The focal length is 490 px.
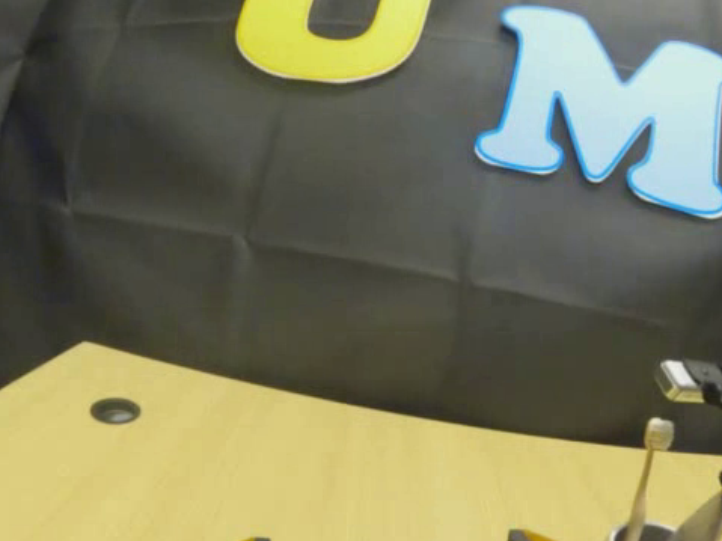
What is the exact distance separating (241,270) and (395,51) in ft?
1.56

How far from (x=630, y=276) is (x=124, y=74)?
3.119ft

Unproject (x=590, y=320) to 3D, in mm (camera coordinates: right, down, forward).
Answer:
(358, 81, 694)

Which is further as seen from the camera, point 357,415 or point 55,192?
point 55,192

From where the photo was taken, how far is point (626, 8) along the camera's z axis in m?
0.65

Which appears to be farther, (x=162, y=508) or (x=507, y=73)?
(x=507, y=73)

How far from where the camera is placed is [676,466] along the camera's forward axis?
22.17 inches

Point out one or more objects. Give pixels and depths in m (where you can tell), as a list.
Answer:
- toothbrush [645,472]
- toothpaste tube [695,535]
- light wooden desk [214,457]: 0.455 m

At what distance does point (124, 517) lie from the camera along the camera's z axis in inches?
12.71

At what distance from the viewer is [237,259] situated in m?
0.76

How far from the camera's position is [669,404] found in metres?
0.68

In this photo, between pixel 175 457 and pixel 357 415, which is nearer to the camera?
pixel 175 457

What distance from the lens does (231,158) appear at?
744 millimetres

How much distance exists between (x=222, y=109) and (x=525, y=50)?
502 millimetres

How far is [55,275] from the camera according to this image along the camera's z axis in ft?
2.53

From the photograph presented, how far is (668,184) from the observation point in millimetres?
657

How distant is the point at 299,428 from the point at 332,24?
0.72 m

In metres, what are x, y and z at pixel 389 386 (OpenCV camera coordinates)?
(0.045, 0.210, 0.750)
